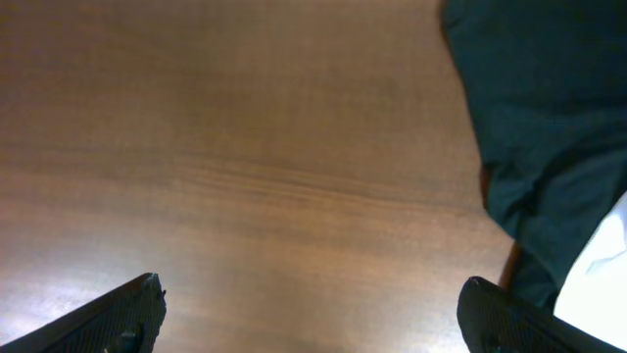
The sideways and vertical offset from the gripper's axis to the black garment at pixel (x=539, y=49) is 10.9 inches to the right and 2.0 inches up.
The black garment at pixel (x=539, y=49) lies ahead of the gripper tips, along the gripper axis, by 13.5 inches.
